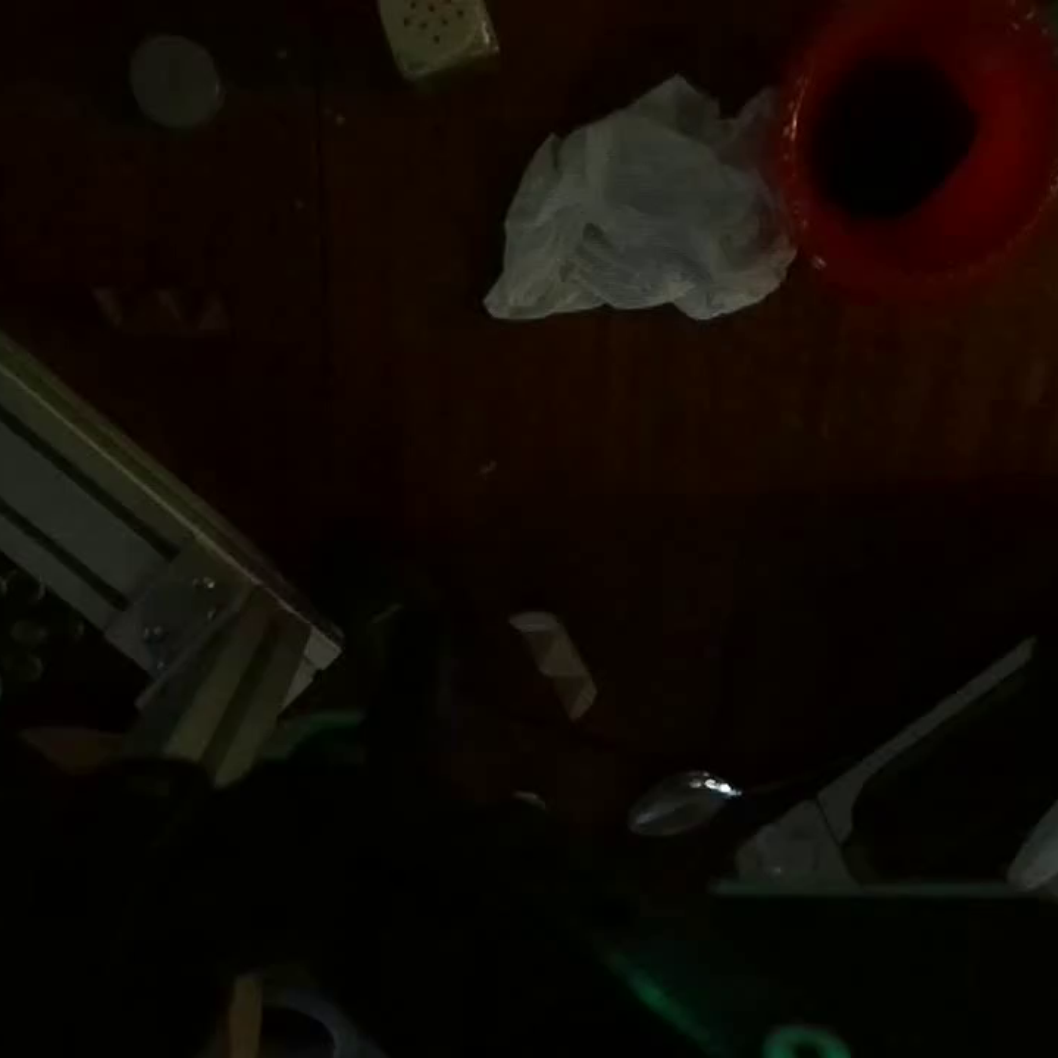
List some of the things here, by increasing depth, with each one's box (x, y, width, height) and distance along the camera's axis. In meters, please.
- round gray lid: [131, 34, 92, 95]; 0.530 m
- crumpled white tissue: [485, 76, 310, 243]; 0.558 m
- metal spoon: [627, 770, 118, 68]; 0.679 m

